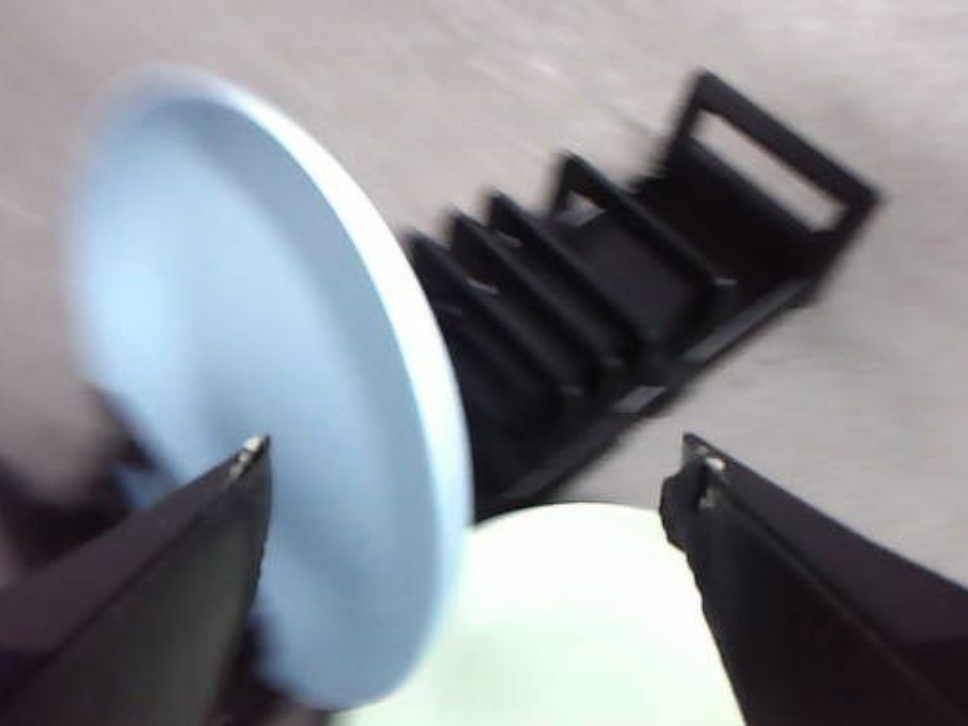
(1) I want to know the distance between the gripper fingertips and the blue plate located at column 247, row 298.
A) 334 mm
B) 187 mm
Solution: B)
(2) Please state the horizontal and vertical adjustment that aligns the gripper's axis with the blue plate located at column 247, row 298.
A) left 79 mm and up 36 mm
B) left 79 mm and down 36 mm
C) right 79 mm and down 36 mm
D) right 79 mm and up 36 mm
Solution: B)
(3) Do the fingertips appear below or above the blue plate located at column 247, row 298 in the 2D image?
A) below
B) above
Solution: A)
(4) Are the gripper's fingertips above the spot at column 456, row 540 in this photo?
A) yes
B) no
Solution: A)
